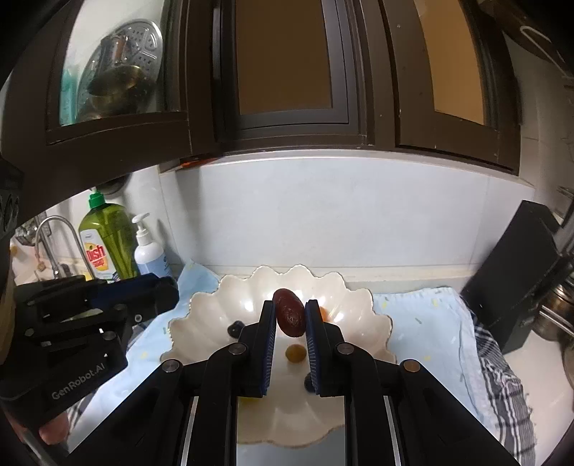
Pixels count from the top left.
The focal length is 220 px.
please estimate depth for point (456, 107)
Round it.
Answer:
Point (456, 107) sits about 27 cm away.
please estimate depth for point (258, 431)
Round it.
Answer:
Point (258, 431) sits about 17 cm away.
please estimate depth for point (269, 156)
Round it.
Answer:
Point (269, 156) sits about 31 cm away.
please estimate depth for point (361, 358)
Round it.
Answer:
Point (361, 358) sits about 7 cm away.
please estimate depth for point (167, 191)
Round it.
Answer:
Point (167, 191) sits about 34 cm away.
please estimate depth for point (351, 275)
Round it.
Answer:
Point (351, 275) sits about 37 cm away.
